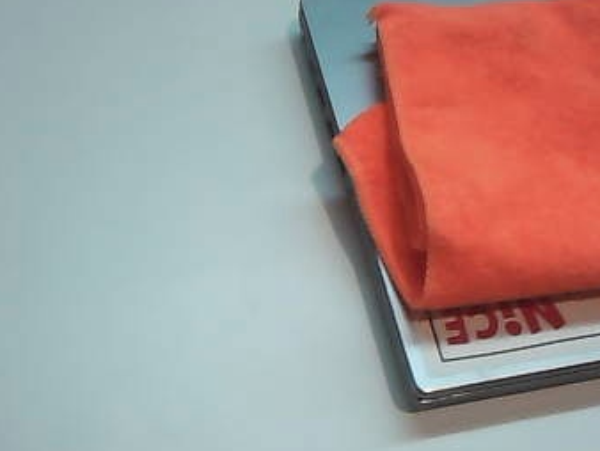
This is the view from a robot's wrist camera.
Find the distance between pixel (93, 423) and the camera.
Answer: Relative to the camera, pixel (93, 423) sits at a depth of 31.1 cm.
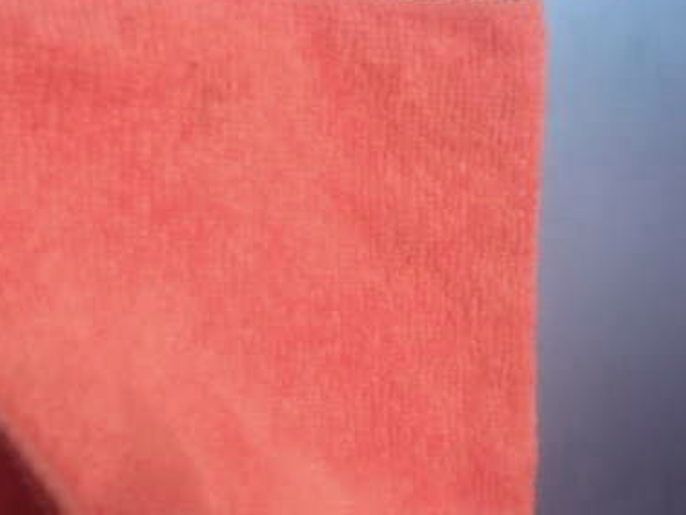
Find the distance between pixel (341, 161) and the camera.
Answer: Relative to the camera, pixel (341, 161) sits at a depth of 18.4 cm.
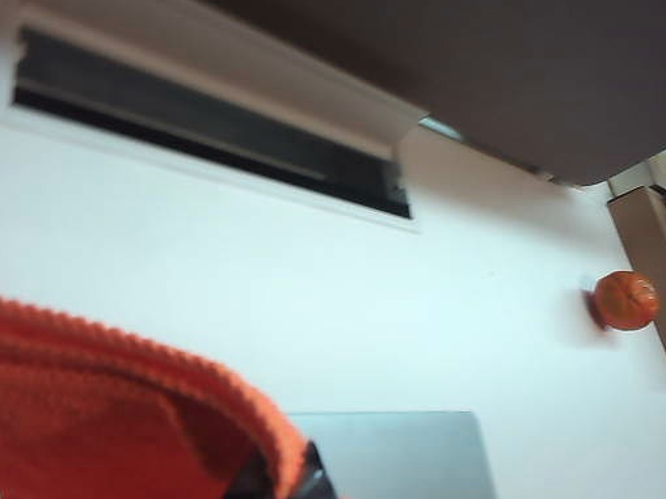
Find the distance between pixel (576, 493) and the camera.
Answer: Relative to the camera, pixel (576, 493) sits at a depth of 59.3 cm.
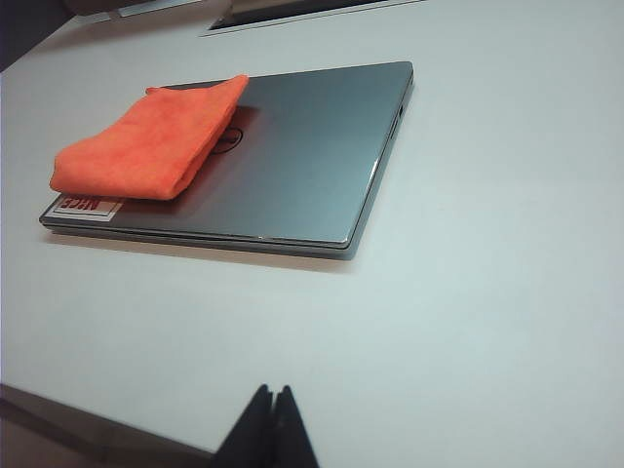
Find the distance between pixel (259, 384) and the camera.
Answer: Relative to the camera, pixel (259, 384) sits at a depth of 26.3 cm.
